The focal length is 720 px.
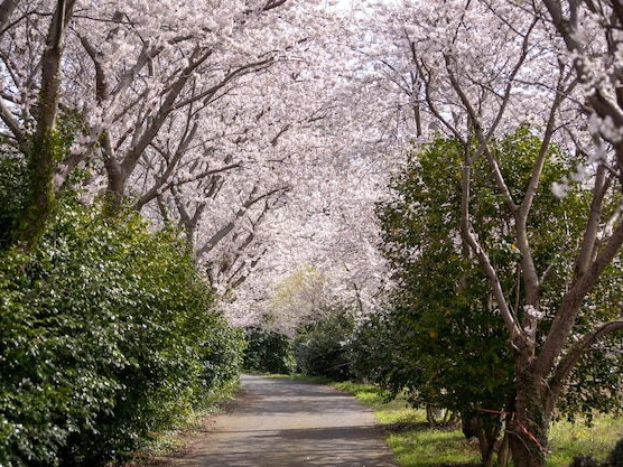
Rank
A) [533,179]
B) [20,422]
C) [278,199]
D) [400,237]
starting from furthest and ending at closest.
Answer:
[278,199] > [400,237] > [533,179] > [20,422]

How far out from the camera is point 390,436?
53.4ft

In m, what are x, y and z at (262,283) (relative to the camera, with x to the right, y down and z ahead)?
(-2.16, 2.23, 32.03)

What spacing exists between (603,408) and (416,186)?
13.5ft

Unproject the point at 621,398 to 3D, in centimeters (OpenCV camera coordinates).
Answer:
(432, 230, 1011)

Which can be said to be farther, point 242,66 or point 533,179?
point 242,66

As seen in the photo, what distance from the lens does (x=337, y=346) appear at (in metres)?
36.1

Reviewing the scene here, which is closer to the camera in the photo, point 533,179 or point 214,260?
point 533,179

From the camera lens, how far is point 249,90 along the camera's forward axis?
17341mm

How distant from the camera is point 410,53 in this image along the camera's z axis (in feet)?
38.7

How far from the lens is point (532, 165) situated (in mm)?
10583

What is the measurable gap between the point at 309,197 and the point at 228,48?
382 inches

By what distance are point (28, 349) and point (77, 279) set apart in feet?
4.74

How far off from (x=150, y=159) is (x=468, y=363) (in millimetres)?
13630

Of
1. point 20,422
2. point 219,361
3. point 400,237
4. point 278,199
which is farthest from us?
point 278,199

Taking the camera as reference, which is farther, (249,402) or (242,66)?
(249,402)

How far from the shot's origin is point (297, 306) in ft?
139

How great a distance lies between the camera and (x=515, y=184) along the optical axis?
10.6 m

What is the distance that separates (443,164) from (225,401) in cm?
1605

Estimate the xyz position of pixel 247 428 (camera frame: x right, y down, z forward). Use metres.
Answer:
(-1.61, 4.86, 18.04)

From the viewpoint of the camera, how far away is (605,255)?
298 inches

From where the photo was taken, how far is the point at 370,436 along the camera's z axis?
16.6 meters

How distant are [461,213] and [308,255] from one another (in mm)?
19585
